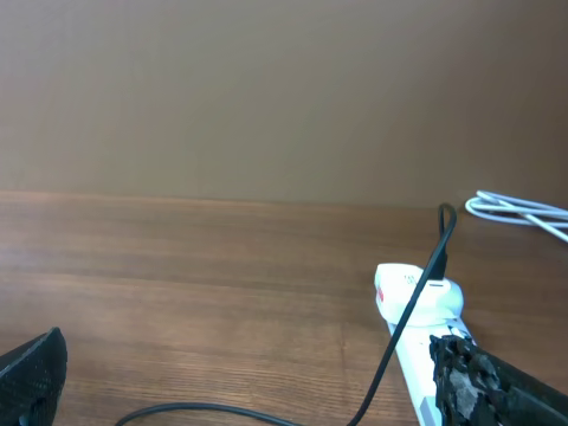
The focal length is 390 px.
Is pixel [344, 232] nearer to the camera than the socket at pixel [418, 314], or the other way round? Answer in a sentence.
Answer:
The socket at pixel [418, 314] sits closer.
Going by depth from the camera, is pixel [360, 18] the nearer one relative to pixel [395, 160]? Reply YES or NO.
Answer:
YES
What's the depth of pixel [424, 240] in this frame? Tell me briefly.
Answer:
Maybe 21.9 inches.
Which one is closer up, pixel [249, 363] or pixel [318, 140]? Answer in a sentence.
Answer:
Pixel [249, 363] is the nearer one.
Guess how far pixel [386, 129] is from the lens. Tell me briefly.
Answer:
Approximately 23.8 inches.
